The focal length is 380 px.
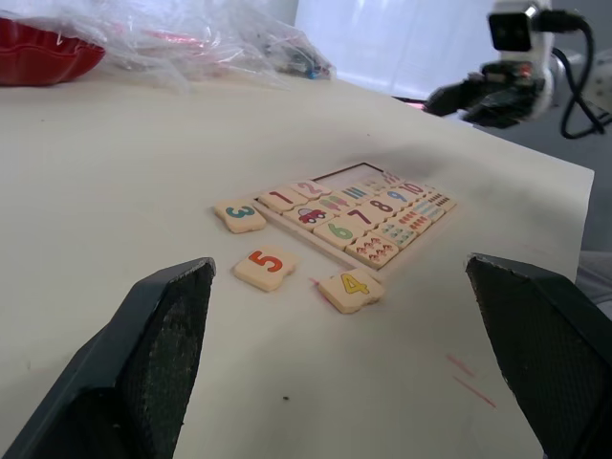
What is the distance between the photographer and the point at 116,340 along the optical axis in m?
0.061

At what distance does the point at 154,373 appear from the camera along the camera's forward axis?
0.065 m

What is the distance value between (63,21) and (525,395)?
60.2cm

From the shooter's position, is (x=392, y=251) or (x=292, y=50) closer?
(x=392, y=251)

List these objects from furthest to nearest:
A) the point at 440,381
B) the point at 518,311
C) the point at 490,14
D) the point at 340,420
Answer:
the point at 490,14, the point at 440,381, the point at 340,420, the point at 518,311

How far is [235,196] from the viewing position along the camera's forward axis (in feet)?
0.964

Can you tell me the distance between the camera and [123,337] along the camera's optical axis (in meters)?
0.062

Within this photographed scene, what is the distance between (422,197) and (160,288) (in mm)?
335

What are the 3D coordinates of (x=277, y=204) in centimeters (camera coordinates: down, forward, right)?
(-1.9, 28.7, -2.1)

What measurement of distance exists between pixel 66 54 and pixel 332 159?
301mm

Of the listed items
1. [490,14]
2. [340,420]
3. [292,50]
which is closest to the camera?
[340,420]

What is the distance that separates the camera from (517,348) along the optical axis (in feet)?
0.261

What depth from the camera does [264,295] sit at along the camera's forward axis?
0.206 meters

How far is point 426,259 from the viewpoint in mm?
278

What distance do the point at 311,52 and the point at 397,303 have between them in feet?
2.452

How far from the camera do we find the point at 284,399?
0.510 feet

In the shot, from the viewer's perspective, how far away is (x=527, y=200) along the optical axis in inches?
17.82

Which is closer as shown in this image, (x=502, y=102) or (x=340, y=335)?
(x=340, y=335)

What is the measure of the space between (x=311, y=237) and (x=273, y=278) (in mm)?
59

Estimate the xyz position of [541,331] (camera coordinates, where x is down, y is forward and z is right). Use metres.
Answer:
(0.020, 0.072, 0.046)

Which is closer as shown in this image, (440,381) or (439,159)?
(440,381)

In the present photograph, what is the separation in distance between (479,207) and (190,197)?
0.295 meters

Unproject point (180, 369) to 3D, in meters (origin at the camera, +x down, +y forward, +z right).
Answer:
(0.029, 0.077, -0.026)
